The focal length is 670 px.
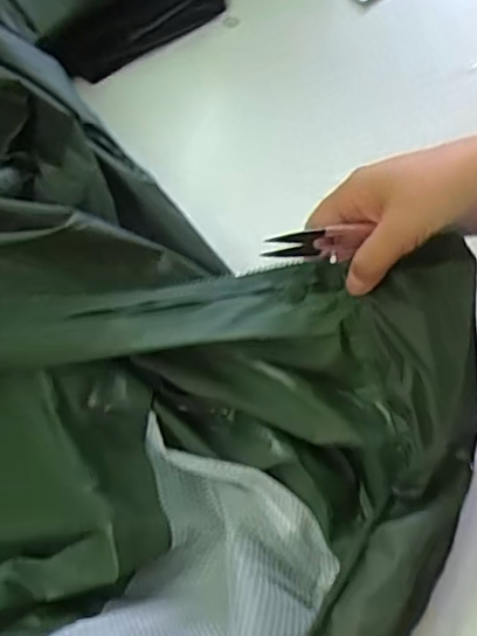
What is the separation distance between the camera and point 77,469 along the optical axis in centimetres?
37.9

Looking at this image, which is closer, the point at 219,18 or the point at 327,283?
the point at 327,283

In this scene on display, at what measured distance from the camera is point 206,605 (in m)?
0.37

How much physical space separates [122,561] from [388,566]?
146 mm

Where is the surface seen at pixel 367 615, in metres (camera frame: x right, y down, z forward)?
(0.062, 0.143, 0.314)

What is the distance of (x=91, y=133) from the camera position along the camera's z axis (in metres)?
0.47

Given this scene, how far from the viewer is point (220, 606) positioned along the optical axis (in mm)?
369

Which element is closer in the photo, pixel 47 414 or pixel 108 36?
pixel 47 414

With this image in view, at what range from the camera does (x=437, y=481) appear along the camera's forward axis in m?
0.34

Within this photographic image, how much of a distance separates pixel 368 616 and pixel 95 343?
203 millimetres

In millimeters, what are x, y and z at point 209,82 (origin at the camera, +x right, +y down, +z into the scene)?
(-26, -221, 639)

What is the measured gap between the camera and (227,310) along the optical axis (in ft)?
1.27

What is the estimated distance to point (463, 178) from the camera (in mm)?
341

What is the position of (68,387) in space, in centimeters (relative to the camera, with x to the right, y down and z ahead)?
(-9.8, 4.1, 39.6)

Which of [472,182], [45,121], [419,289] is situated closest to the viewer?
[472,182]

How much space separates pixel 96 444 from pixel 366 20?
1.582 ft

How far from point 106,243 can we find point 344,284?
14.0cm

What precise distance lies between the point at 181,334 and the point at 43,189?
15.5 centimetres

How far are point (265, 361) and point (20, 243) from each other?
154 millimetres

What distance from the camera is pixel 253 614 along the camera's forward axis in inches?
13.59

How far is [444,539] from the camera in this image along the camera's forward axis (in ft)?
1.10

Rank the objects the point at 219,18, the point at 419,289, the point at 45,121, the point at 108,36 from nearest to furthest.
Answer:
the point at 419,289, the point at 45,121, the point at 108,36, the point at 219,18

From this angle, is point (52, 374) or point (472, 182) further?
point (52, 374)
